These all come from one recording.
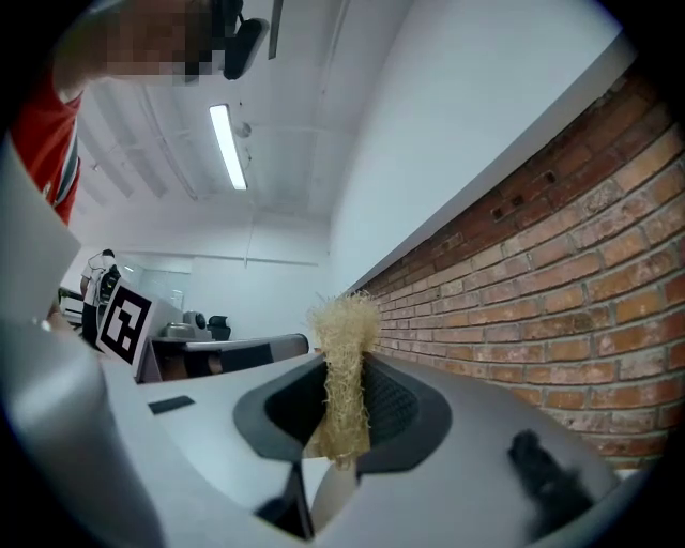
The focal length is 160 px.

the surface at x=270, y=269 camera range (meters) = 2.60
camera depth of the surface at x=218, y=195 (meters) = 2.59
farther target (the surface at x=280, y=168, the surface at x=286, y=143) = surface at x=280, y=168
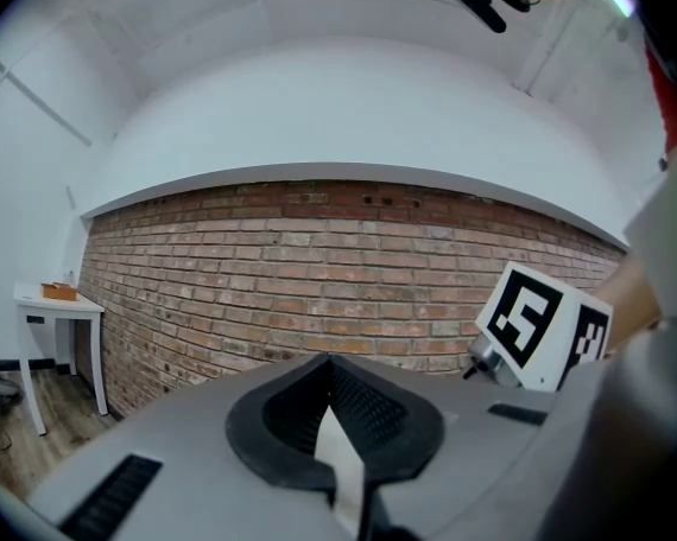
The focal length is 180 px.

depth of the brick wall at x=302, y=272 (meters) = 0.62
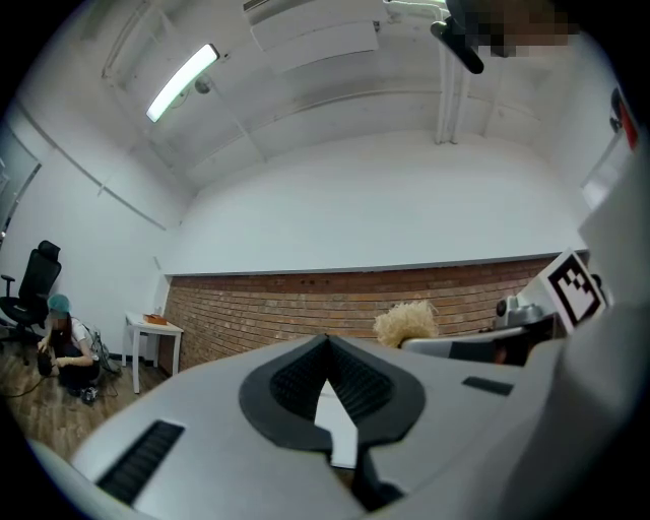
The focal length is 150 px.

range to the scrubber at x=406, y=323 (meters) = 0.12
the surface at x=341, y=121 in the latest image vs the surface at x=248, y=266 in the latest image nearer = surface at x=248, y=266 in the latest image
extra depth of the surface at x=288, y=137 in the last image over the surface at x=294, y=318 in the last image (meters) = 0.58
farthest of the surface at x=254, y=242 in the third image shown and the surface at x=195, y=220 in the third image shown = surface at x=195, y=220 in the third image shown
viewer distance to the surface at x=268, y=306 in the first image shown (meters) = 2.40
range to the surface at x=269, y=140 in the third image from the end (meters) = 1.68
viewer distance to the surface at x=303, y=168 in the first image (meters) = 2.17
